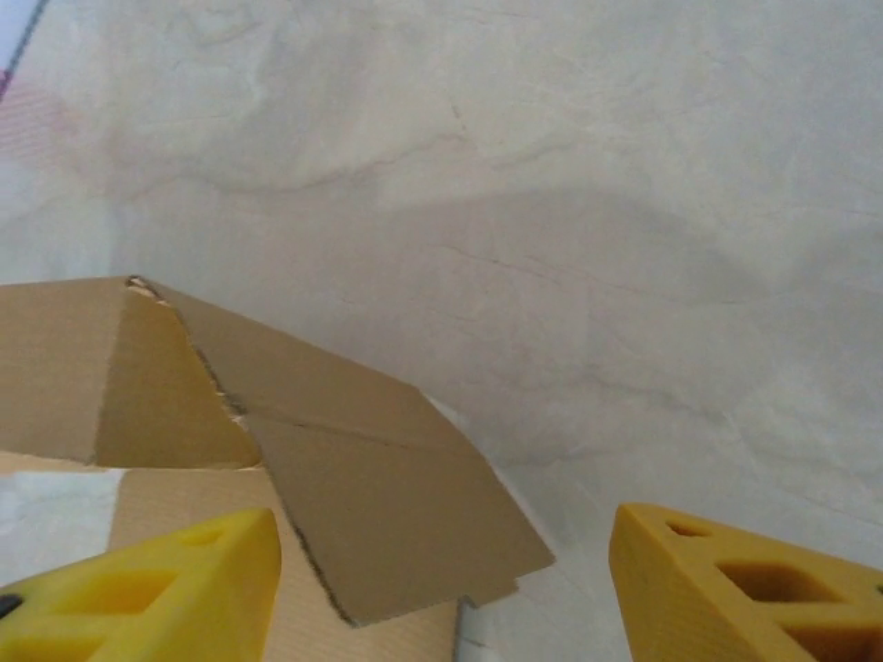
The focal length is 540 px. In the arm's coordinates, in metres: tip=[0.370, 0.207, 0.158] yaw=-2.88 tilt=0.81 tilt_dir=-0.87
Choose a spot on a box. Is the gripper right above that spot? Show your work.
Box: pixel (373, 510)
Spot straight below the gripper: (588, 499)
Gap right in the picture ≈ -0.028 m
Gap up in the picture ≈ 0.002 m
Picture right, in the arm's axes = (cos(yaw), sin(yaw)) = (cos(-2.88), sin(-2.88)) = (-0.966, -0.259)
Picture up, in the arm's axes = (-sin(yaw), cos(yaw)) = (0.259, -0.966)
Move = gap right × picture right + gap up × picture up = -0.028 × (-0.966, -0.259) + 0.002 × (0.259, -0.966) = (0.028, 0.005) m
Target = tip + move = (0.370, 0.207) + (0.028, 0.005) = (0.398, 0.212) m
Distance to move = √(0.028² + 0.005²) = 0.028 m
Lined up (within 0.02 m)? 0.028 ≥ 0.02, so no
